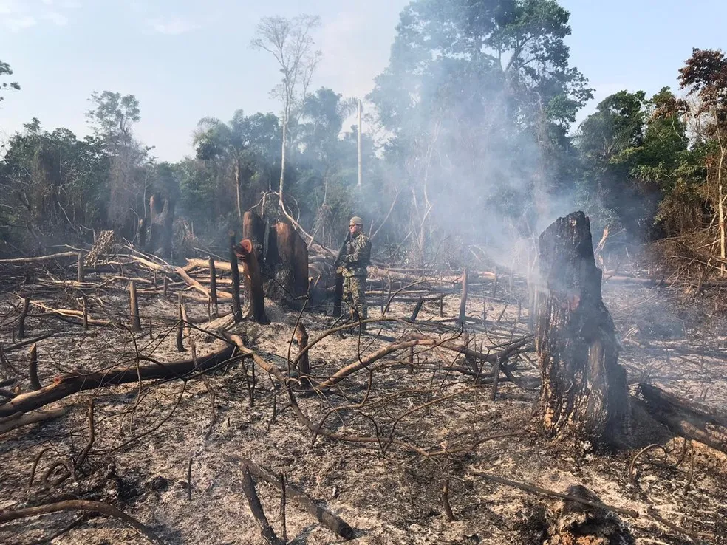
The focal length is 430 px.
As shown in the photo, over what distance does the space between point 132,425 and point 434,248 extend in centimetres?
1334

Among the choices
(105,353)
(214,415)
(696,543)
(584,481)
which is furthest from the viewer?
(105,353)

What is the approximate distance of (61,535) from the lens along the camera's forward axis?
2482 millimetres

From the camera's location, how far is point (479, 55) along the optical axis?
19281 mm

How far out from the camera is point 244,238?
281 inches

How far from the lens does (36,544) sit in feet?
7.82

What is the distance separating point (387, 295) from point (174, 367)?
5.95 meters

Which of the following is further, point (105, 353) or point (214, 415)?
point (105, 353)

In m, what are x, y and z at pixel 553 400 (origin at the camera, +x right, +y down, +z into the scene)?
(1.56, 1.05, 3.58)

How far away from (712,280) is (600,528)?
25.6ft

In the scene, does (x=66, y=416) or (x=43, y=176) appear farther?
(x=43, y=176)

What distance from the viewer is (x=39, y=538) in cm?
247

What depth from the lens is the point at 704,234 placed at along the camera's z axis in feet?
33.8

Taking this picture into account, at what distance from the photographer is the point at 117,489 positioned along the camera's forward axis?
291 centimetres

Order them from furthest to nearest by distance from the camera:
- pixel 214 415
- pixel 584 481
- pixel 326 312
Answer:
pixel 326 312 → pixel 214 415 → pixel 584 481

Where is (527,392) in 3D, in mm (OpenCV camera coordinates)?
(1766, 1290, 4672)

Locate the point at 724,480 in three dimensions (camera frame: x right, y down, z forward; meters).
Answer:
(2.52, 1.45, 3.04)

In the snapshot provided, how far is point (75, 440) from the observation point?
360 centimetres

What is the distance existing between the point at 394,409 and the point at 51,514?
281 centimetres

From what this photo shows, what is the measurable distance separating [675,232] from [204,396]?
13.7m

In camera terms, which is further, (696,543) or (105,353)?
(105,353)

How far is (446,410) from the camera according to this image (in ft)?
14.0

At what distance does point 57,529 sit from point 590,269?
409cm
